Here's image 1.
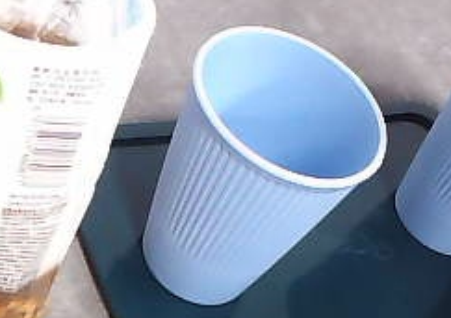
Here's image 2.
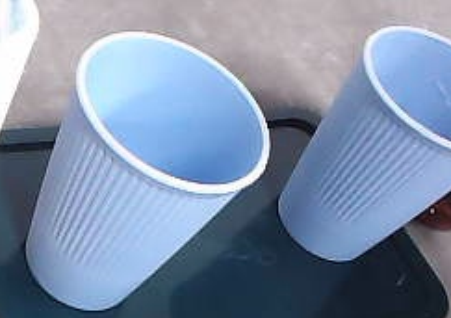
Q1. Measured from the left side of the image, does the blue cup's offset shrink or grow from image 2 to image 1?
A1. Grow

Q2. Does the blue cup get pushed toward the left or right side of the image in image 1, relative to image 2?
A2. Right

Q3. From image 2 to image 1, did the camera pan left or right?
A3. Left

